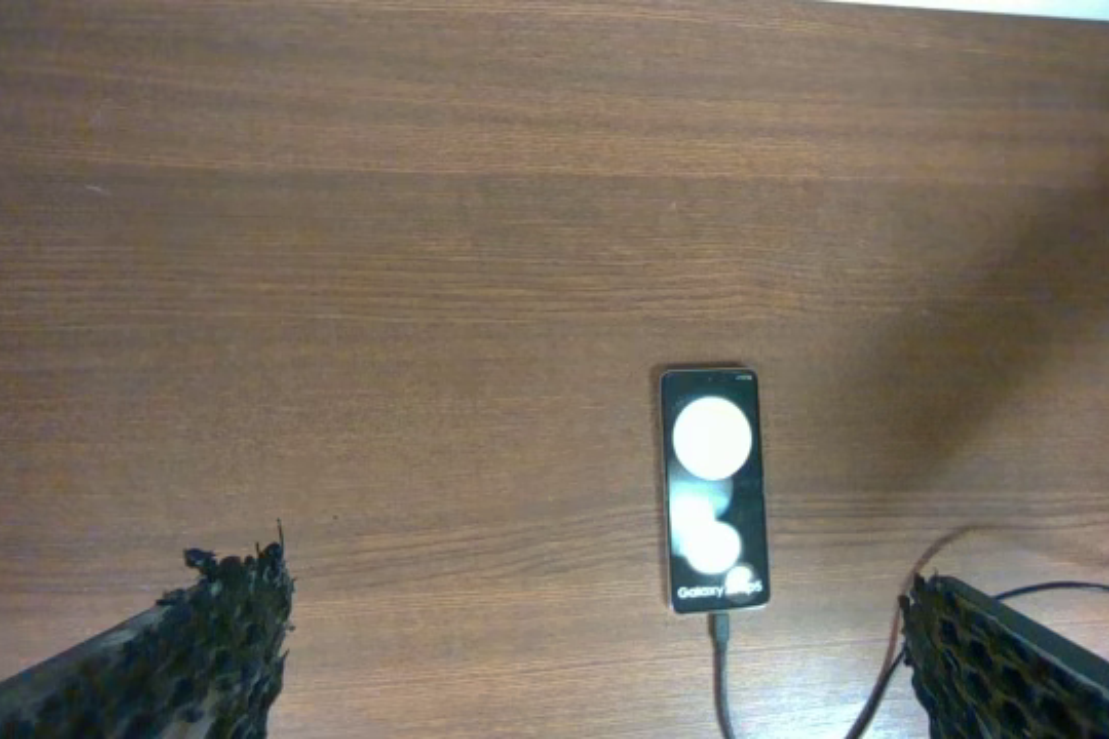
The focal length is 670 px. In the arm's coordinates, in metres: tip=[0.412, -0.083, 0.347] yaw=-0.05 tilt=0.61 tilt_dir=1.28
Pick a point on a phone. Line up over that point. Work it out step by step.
Phone: at (707, 397)
Going straight down, the gripper lands at: (519, 492)
Gap right in the image ≈ 0.128 m
Gap up in the image ≈ 0.065 m
Image right, in the arm's axes = (cos(yaw), sin(yaw)) = (cos(-0.05), sin(-0.05)) = (0.999, -0.050)
Image up, in the arm's axes = (-sin(yaw), cos(yaw)) = (0.050, 0.999)
Move = gap right × image right + gap up × image up = 0.128 × (0.999, -0.050) + 0.065 × (0.050, 0.999) = (0.131, 0.059) m
Target = tip + move = (0.412, -0.083) + (0.131, 0.059) = (0.543, -0.024) m
Length of the move = √(0.131² + 0.059²) = 0.144 m
Lined up already (within 0.02 m)? 0.144 ≥ 0.02, so no
